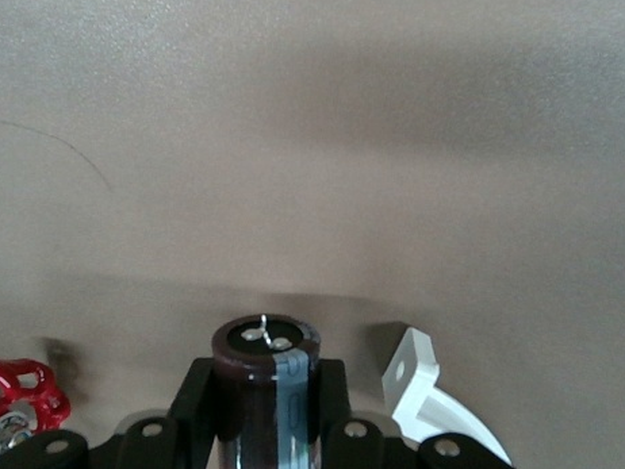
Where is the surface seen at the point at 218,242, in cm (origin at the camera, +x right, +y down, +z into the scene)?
(-3.2, 0.3, 17.6)

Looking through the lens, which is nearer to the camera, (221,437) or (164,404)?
(221,437)

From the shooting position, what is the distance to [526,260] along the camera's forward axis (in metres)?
0.174

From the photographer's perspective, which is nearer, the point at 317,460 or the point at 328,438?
the point at 328,438

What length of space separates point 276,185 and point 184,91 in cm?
4.1

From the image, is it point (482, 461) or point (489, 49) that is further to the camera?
point (489, 49)

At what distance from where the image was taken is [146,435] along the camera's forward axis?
4.62 inches

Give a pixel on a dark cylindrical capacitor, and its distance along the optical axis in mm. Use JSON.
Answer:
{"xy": [264, 410], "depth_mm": 140}

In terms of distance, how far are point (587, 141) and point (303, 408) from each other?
116 mm

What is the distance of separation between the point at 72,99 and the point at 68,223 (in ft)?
0.138

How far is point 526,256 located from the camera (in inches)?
6.82

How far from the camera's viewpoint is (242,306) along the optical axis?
18.3cm

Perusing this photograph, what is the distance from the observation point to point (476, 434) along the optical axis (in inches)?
7.24

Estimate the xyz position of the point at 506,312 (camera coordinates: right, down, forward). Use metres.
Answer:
(0.066, 0.026, 0.180)

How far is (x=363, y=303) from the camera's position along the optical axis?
181 mm

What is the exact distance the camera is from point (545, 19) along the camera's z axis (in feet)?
0.492

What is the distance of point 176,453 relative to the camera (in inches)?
4.42
